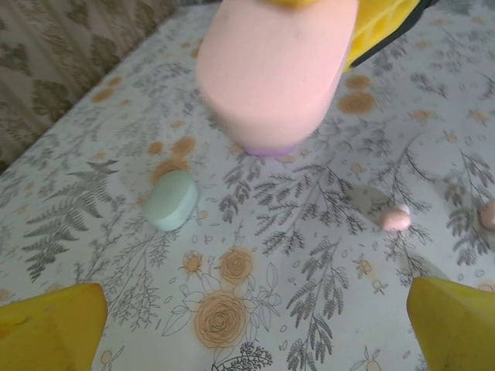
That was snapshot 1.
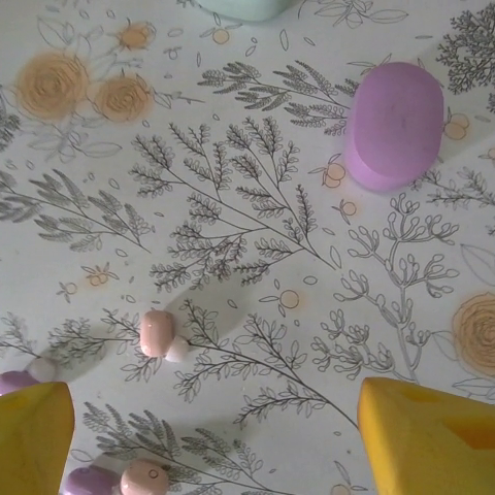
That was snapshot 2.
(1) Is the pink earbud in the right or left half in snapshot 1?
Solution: Right.
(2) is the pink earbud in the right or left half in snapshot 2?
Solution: Left.
